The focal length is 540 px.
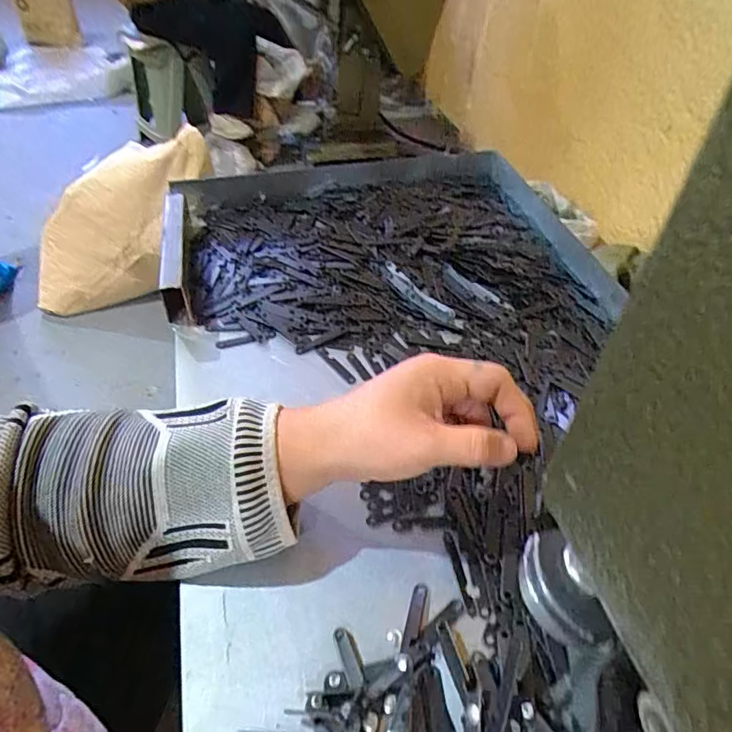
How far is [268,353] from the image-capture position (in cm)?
47.0

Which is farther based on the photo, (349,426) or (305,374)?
(305,374)

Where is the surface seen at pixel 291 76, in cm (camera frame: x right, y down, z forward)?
(-31.0, -120.5, 226.0)

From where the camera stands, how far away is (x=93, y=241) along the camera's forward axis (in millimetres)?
1586

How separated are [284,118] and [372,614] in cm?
240.9

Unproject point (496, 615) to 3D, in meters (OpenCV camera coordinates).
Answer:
(0.075, 0.144, 0.312)

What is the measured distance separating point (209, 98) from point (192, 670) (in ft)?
8.395

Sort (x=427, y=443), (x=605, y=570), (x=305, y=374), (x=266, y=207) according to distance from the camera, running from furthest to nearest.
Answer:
1. (x=266, y=207)
2. (x=305, y=374)
3. (x=427, y=443)
4. (x=605, y=570)

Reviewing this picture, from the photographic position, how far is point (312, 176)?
2.205 ft

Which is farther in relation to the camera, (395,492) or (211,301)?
(211,301)

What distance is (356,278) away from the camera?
53.6 centimetres

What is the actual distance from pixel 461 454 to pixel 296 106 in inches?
92.16

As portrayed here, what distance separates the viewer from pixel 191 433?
317 millimetres

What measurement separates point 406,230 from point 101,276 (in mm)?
1336

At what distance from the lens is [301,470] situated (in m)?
0.304

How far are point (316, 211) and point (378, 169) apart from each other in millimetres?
114

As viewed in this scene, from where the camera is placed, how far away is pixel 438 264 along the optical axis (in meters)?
0.554

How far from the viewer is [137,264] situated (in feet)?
5.288

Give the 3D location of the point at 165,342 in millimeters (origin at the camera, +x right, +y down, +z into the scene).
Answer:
(-590, -70, 1594)

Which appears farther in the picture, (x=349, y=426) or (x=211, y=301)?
(x=211, y=301)

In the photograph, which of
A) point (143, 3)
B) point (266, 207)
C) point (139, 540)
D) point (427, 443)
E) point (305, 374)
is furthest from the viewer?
point (143, 3)

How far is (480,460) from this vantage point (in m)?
0.287

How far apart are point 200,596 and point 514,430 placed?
20.8 cm
